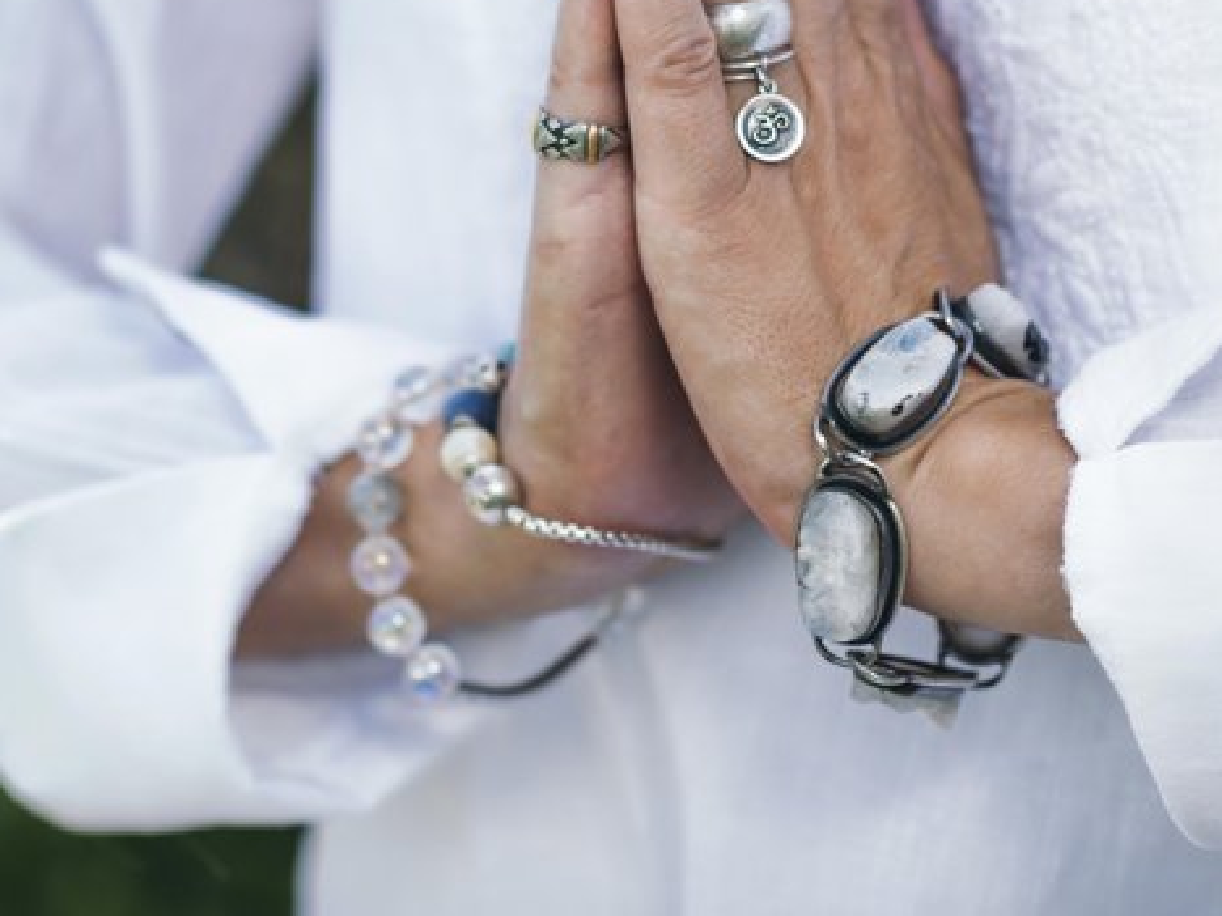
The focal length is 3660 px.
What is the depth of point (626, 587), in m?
0.69
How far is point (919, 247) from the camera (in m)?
0.64
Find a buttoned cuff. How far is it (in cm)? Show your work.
Position in the image: (168, 608)
Opposite edges: (43, 812), (383, 331)
Span in pixels = sqrt((383 - 43)^2 + (812 - 331)^2) = 589 px
Real span ≈ 11.2 cm
Distance from the camera = focal length * real span / span in pixels = 3660 * 11.2 / 589 = 69.6 cm
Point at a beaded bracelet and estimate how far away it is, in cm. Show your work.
Position in the image: (393, 558)
Opposite edges: (393, 380), (459, 694)
Span in pixels = sqrt((459 - 393)^2 + (694 - 380)^2) = 321 px
Real span ≈ 6.0 cm
Distance from the camera = focal length * real span / span in pixels = 3660 * 6.0 / 321 = 68.4 cm
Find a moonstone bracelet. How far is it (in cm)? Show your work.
Position in the image: (870, 516)
Opposite edges: (864, 700), (943, 291)
Span in pixels = sqrt((943 - 864)^2 + (700 - 291)^2) = 417 px
Real span ≈ 7.0 cm
Distance from the camera = focal length * real span / span in pixels = 3660 * 7.0 / 417 = 61.4 cm
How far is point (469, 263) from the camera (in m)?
0.72
